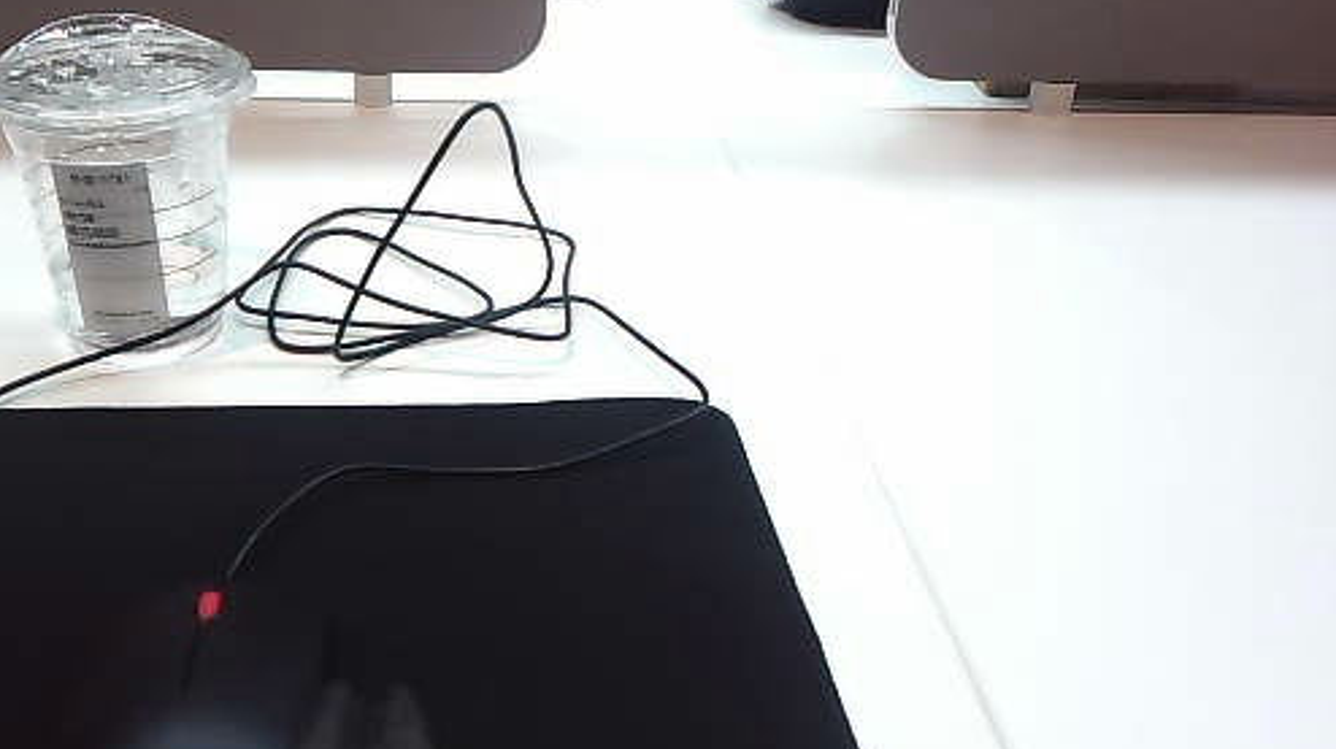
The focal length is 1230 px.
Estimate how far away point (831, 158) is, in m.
0.67
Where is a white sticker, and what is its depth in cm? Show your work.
Location: (104, 198)
Edges: (69, 253), (155, 238)
Span in pixels = √((155 - 69)² + (253 - 238)²) = 87 px
Physical span ≈ 3.1 cm
Distance = focal length × physical span / span in pixels = 1230 × 3.1 / 87 = 43.8 cm
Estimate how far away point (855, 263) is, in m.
0.56
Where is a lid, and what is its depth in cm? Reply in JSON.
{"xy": [90, 71], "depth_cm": 43.8}
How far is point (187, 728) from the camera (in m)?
0.27
